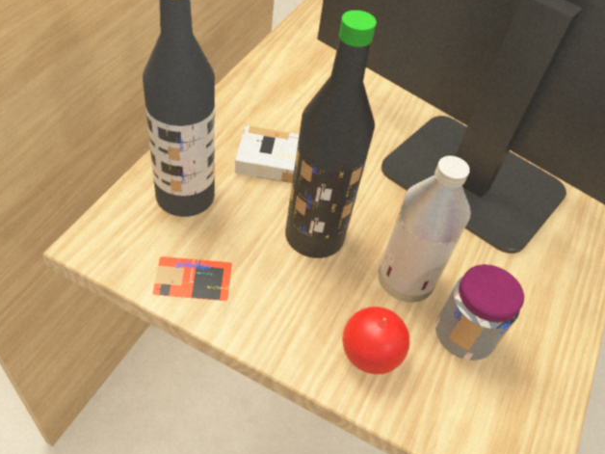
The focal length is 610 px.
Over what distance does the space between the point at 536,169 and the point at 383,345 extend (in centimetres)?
41.5

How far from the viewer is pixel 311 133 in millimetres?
610

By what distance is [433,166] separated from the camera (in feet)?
2.822

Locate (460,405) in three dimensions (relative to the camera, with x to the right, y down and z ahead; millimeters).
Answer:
(166, 187, 648)

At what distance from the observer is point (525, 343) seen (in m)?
0.706

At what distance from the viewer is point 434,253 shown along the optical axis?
2.135ft

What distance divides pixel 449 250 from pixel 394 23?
32.2 centimetres

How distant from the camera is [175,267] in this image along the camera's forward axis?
716 millimetres

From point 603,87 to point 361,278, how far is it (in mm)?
334

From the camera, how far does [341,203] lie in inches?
26.65

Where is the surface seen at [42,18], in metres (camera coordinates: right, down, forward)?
(-0.360, -0.289, 0.843)

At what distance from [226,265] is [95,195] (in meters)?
0.536

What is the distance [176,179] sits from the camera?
0.714 meters

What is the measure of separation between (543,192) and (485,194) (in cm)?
8.5

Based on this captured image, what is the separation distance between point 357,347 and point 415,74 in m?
0.391

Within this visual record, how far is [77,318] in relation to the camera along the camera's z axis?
1.293 meters

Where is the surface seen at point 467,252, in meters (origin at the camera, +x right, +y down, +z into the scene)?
(0.208, 0.032, 0.782)

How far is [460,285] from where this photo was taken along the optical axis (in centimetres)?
63.9
